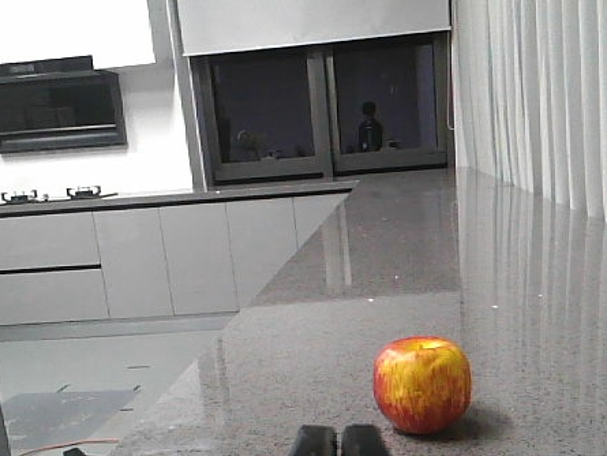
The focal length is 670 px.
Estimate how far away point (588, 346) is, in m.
0.664
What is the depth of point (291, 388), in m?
0.614
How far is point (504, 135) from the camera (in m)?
2.670
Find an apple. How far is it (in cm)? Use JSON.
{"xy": [420, 372], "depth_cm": 46.8}
